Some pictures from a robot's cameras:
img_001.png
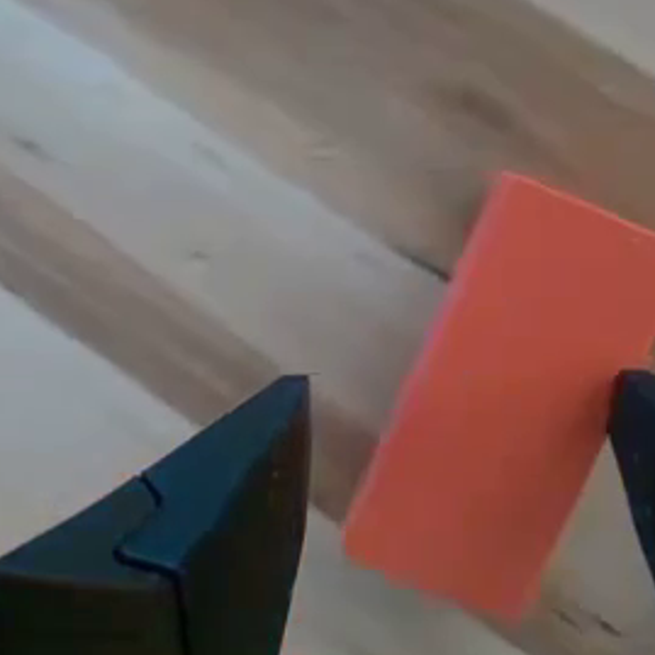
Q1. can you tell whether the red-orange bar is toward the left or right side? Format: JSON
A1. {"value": "right"}

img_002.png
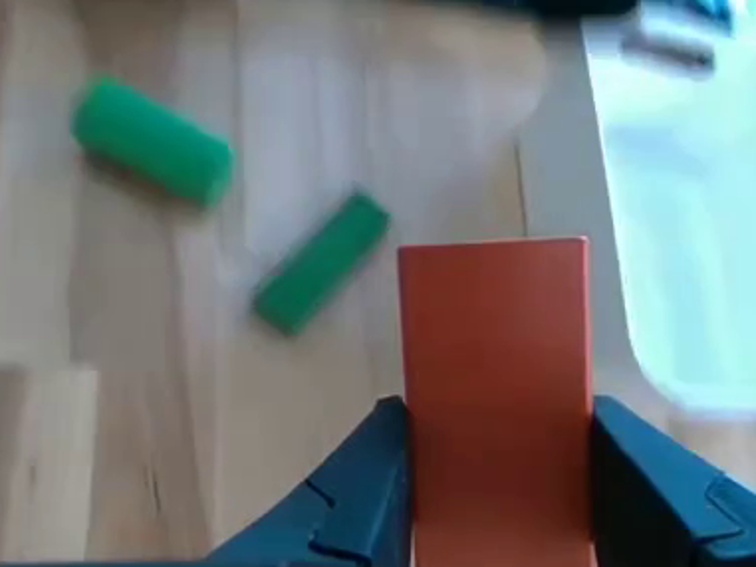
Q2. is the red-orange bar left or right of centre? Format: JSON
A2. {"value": "right"}

